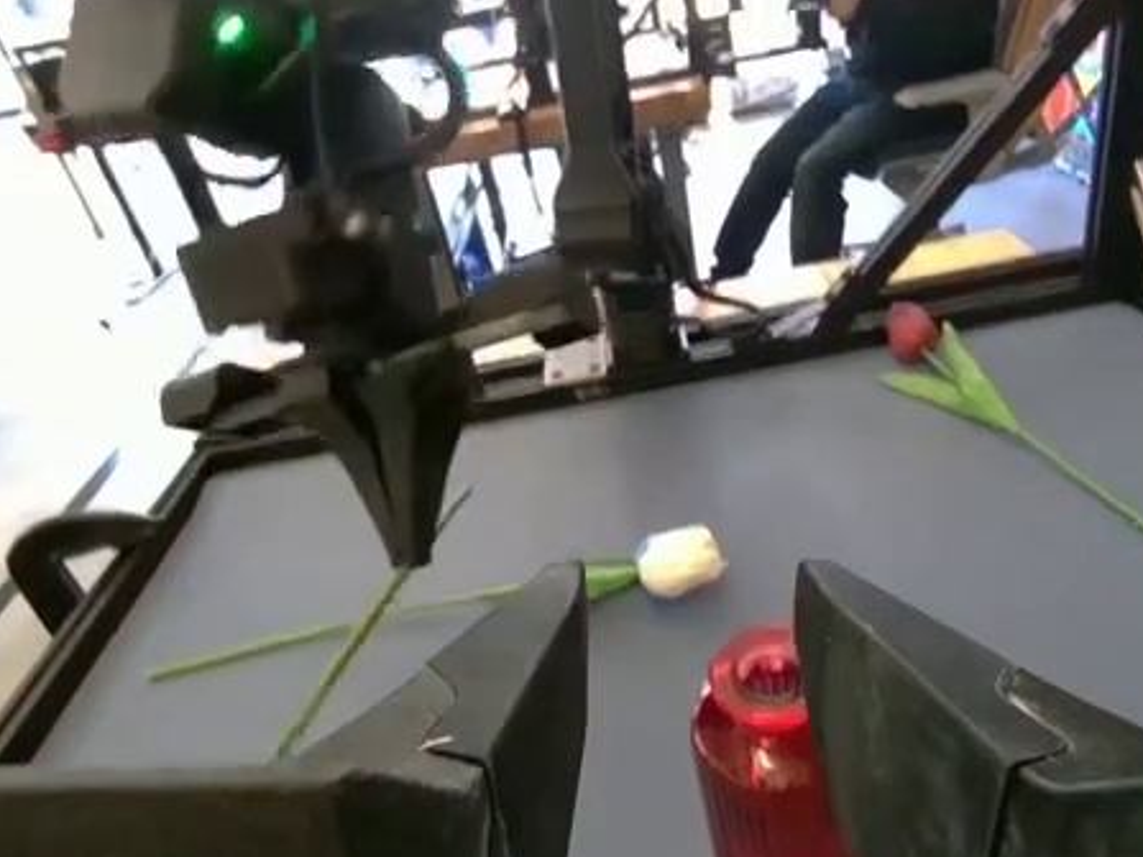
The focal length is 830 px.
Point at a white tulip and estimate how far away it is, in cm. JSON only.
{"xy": [678, 564], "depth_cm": 43.7}
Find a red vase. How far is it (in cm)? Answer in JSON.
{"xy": [755, 732], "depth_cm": 22.2}
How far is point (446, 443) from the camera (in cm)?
33.7
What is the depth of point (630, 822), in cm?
34.4
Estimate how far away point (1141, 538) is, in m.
0.42
